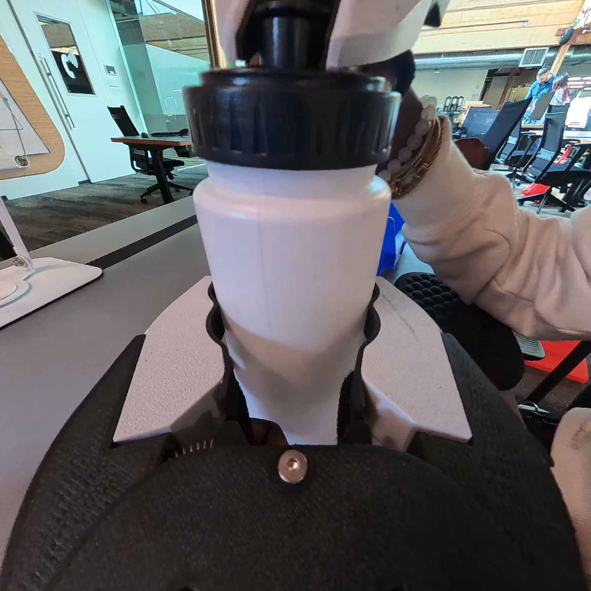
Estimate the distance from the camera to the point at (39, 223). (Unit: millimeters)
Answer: Approx. 2599 mm.
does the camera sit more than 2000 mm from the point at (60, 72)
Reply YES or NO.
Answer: YES.
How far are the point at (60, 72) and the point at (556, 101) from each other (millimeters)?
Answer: Approx. 7239 mm.
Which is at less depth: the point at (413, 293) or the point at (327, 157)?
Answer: The point at (327, 157).
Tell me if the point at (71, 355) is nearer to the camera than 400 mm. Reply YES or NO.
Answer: YES.
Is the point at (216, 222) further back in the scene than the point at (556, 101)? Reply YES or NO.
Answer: NO.
